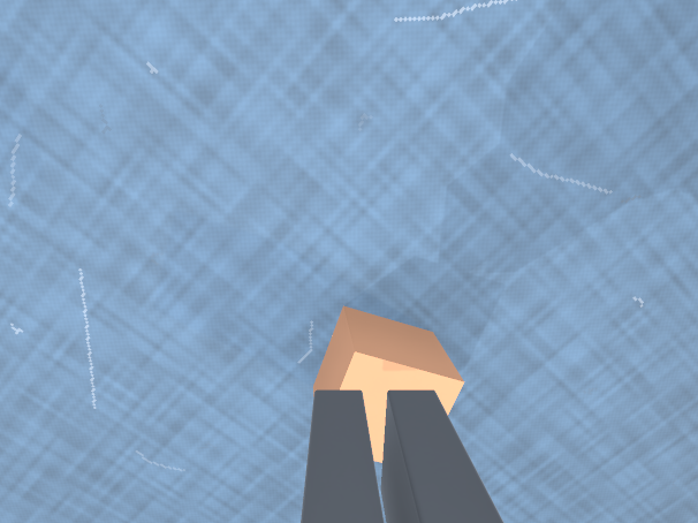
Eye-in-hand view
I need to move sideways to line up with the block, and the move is 5 mm right.
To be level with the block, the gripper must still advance 24 mm.
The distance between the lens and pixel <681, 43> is 107 mm.
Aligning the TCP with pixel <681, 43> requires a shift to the right.
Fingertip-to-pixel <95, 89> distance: 96 mm.
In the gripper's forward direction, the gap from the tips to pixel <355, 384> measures 23 mm.
